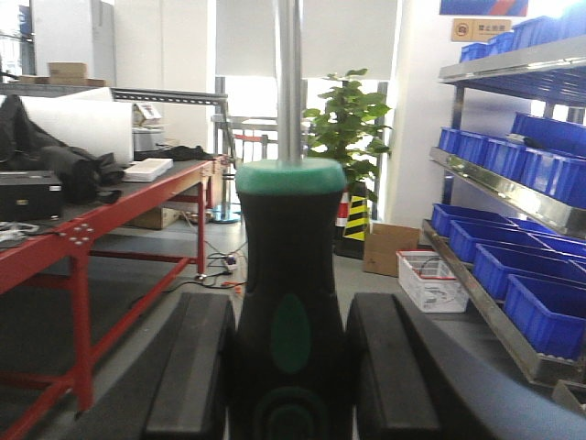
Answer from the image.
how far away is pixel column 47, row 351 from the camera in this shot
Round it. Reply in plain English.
Pixel column 47, row 351 sits about 2.1 metres away.

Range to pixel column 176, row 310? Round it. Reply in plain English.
Looks like 0.1 metres.

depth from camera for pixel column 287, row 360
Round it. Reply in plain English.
Around 0.1 metres.

